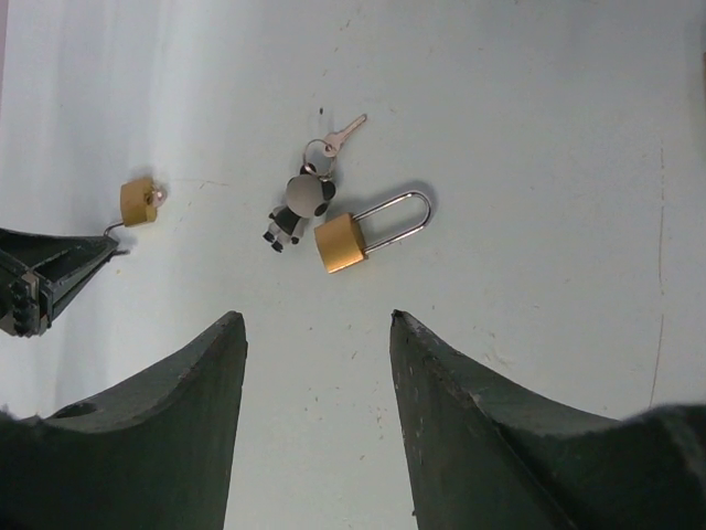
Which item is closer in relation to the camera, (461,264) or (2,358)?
(461,264)

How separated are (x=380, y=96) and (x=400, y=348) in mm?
195

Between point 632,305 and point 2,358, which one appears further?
point 2,358

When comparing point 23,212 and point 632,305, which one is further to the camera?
point 23,212

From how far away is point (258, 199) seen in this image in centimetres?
32.7

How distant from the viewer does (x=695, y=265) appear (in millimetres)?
208

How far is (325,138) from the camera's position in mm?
299

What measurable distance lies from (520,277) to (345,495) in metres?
0.171

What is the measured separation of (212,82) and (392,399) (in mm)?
261

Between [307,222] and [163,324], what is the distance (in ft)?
0.543

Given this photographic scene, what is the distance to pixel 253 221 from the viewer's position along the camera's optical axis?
13.00 inches

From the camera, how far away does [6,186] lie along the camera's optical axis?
0.526m

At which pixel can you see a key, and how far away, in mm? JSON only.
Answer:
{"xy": [346, 133], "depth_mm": 290}

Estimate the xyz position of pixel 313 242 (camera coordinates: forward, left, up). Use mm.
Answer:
(305, 26, 14)

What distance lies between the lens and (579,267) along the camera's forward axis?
0.229 metres

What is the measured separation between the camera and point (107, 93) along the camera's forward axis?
1.372ft

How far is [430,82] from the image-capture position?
0.868 feet

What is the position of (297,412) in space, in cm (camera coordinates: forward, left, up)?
(31.3, 3.8, -9.8)
